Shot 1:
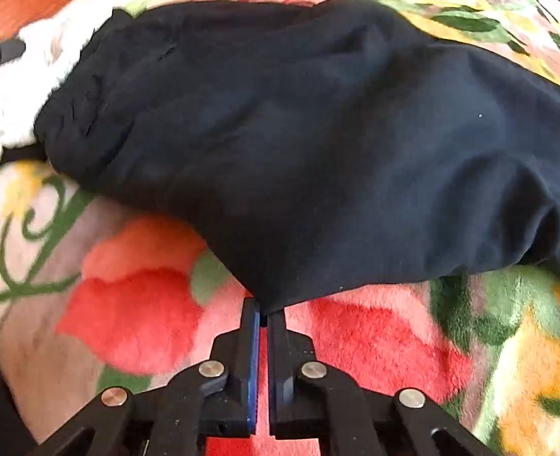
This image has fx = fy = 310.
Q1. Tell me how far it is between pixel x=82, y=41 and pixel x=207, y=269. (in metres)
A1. About 0.378 meters.

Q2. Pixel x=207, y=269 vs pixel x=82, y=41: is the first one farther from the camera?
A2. No.

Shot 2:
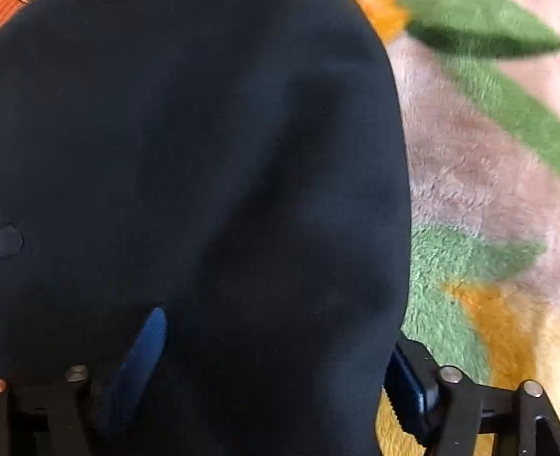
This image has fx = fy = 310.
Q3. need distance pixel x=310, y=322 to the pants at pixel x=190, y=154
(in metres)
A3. About 0.073 meters.

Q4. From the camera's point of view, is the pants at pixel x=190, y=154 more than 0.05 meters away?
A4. Yes.

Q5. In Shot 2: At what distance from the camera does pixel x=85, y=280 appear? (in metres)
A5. About 0.107 meters.

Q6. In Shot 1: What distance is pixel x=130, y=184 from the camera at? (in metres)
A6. About 0.223 meters.

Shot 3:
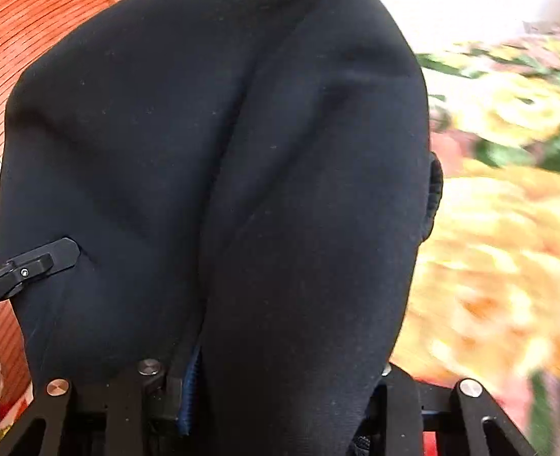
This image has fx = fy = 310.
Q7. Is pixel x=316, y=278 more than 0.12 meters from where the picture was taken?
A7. No.

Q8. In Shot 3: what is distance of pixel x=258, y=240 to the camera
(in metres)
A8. About 0.087 meters.

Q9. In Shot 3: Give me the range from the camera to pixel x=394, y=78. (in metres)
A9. About 0.092 meters.

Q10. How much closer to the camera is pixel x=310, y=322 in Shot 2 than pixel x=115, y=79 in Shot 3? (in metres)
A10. 0.038 meters.

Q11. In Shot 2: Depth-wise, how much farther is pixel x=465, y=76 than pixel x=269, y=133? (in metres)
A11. About 0.035 meters.

